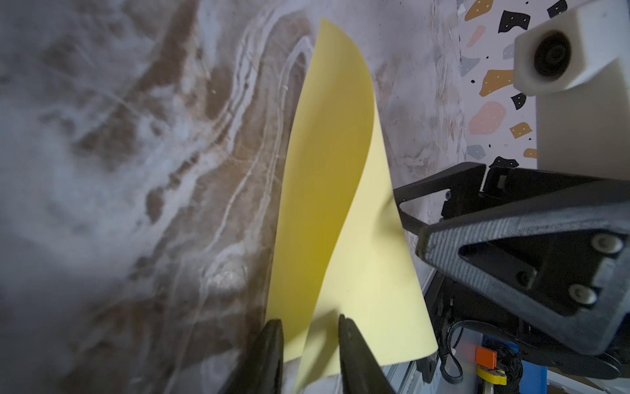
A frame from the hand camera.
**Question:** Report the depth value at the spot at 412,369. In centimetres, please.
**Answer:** Close to 21.0 centimetres.

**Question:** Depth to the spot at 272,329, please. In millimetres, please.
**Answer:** Approximately 86 millimetres.

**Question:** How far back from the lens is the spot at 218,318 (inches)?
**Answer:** The depth is 3.1 inches.

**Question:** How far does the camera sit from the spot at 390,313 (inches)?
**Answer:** The camera is 4.7 inches from the spot at 390,313.

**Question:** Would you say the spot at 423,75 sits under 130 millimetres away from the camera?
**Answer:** no

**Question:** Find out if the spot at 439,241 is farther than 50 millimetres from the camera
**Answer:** yes

